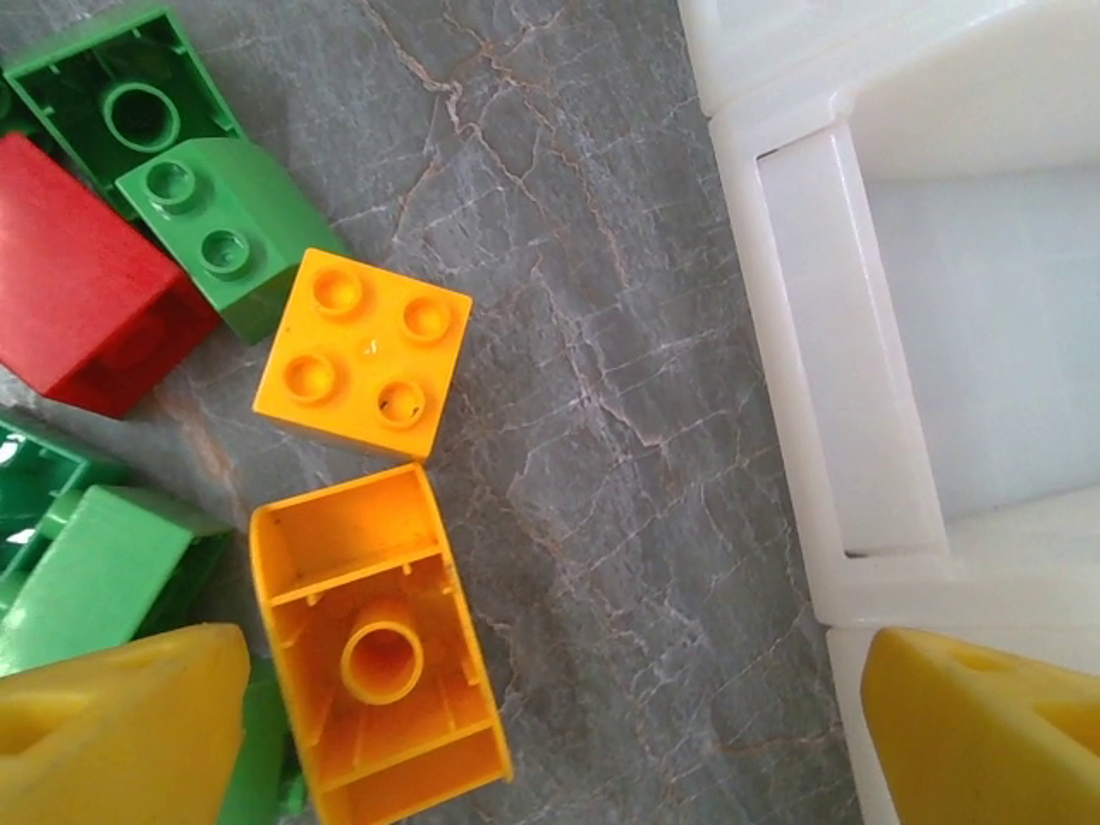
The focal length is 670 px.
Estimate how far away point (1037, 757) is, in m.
0.062
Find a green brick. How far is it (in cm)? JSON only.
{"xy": [219, 201], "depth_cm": 12.8}
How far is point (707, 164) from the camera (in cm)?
18.8
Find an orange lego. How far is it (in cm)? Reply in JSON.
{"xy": [365, 353], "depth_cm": 12.0}
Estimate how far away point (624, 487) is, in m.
0.168
